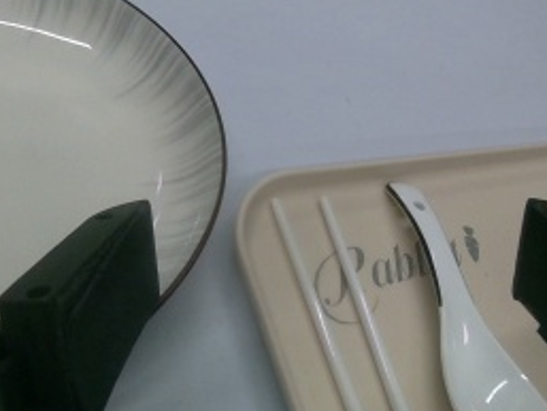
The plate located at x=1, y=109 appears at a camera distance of 18 cm.
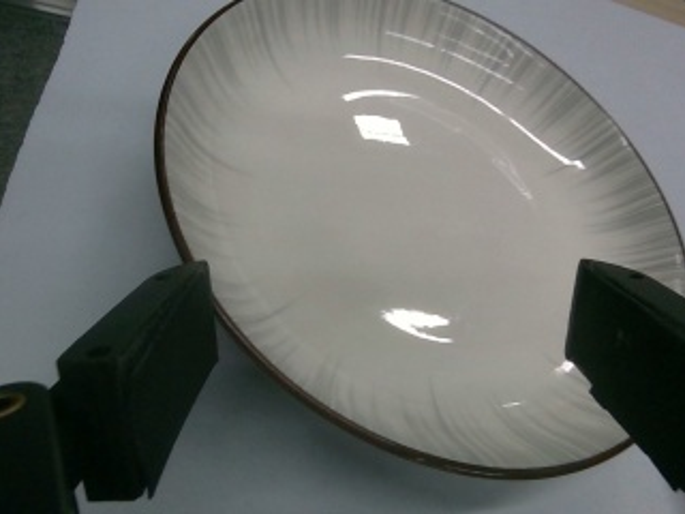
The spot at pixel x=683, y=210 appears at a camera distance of 24 cm.
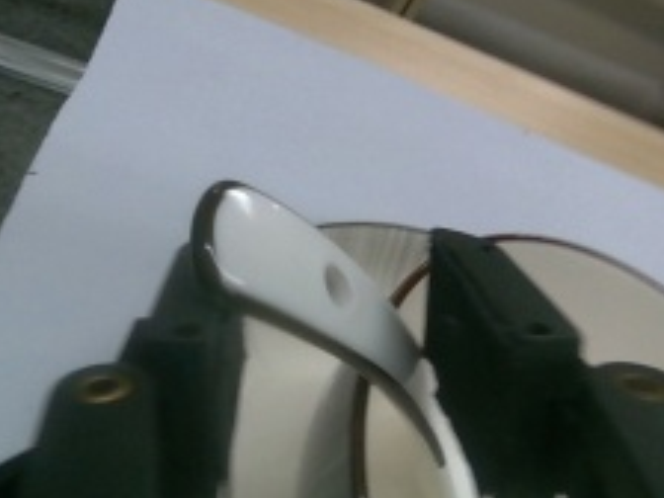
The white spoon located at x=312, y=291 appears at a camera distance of 9 cm.
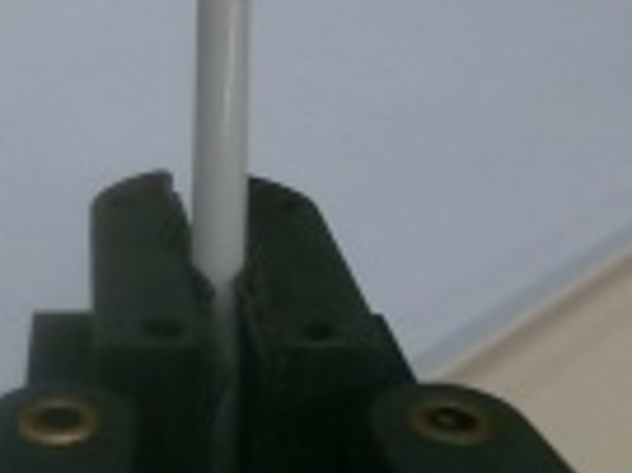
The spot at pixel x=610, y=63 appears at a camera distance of 48 cm.
